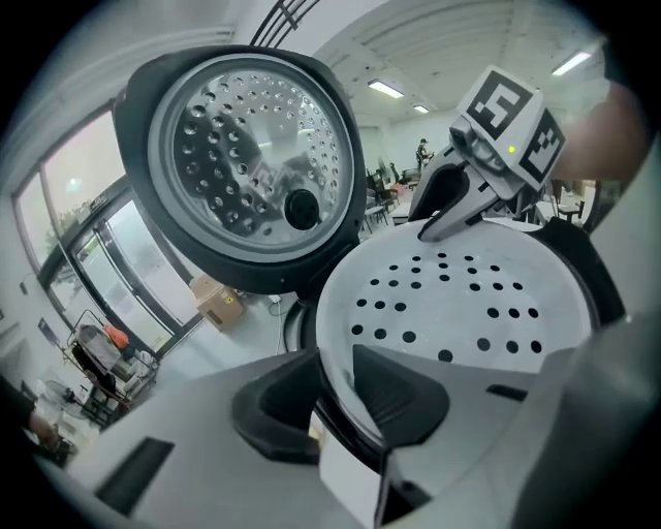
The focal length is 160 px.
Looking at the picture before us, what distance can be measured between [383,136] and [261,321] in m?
6.353

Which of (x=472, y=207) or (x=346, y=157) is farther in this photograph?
(x=346, y=157)

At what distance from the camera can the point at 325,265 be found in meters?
0.198

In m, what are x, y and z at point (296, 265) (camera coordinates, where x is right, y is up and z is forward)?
(-0.040, 0.003, 0.168)

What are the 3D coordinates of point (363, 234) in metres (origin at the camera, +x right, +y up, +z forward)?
(0.618, 0.718, 3.240)

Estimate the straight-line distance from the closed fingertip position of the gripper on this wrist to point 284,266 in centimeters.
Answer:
9.5

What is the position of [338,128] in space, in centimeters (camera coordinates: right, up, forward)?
(0.6, 19.5, 17.5)

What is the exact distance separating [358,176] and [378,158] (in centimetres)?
541.7

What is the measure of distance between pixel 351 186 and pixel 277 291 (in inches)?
7.08

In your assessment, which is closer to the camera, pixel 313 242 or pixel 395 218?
pixel 313 242

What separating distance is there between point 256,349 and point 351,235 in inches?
65.64

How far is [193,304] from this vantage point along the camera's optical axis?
7.003ft

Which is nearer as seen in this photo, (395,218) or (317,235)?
(317,235)

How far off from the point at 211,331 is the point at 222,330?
1.122 feet

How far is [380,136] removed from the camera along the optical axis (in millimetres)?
4217

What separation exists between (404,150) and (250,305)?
6.144m

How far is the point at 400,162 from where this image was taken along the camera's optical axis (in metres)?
4.597

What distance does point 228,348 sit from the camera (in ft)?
4.964

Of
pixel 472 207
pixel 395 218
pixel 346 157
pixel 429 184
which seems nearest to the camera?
pixel 472 207

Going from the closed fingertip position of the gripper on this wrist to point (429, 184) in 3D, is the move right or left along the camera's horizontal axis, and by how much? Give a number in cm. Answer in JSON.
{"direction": "right", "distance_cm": 10.4}

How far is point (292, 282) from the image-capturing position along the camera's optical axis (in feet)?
0.561

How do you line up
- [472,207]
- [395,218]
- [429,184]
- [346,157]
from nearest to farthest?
[472,207]
[429,184]
[346,157]
[395,218]

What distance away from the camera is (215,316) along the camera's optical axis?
172.2 cm

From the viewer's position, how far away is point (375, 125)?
3.916m

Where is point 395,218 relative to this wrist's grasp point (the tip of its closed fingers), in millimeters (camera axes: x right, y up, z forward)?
(649, 584, 1466)

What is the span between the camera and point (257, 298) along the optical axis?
213.2 cm
